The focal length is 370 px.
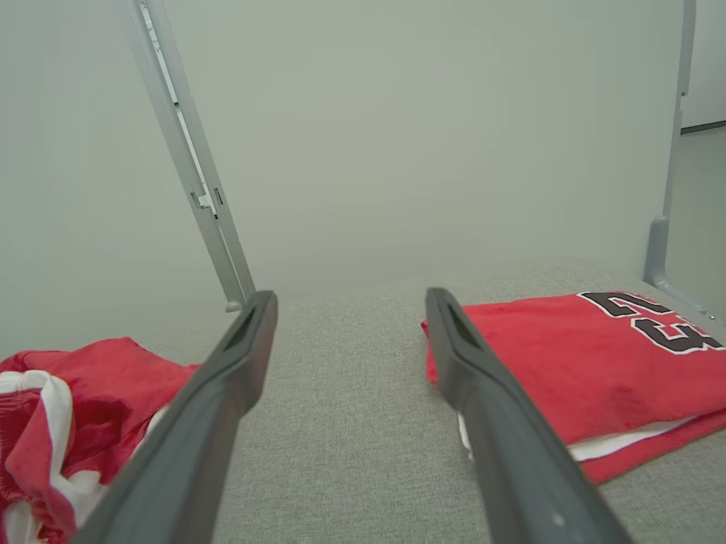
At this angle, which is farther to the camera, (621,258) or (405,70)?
(621,258)

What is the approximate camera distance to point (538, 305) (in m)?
0.333

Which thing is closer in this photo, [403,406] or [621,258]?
[403,406]

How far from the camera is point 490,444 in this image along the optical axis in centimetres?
7.1

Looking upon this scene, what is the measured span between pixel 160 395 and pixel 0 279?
2.925 feet

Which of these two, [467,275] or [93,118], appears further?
[93,118]

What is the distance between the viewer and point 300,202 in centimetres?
79.4

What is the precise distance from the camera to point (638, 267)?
0.916m

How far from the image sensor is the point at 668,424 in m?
0.242

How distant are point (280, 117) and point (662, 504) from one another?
0.751 m

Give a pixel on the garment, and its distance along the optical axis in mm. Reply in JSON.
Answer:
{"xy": [51, 422], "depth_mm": 193}

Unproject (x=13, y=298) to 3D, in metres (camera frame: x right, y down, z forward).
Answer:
(-0.838, 0.063, 0.820)

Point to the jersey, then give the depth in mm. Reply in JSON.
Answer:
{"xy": [609, 354], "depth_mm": 272}

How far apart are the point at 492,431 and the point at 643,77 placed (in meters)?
0.959

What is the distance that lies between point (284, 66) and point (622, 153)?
2.352ft

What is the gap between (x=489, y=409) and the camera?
0.075 m

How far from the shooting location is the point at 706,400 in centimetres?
24.3

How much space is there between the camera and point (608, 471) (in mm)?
224

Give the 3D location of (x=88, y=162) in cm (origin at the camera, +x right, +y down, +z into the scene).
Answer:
(-56.8, -22.8, 72.6)
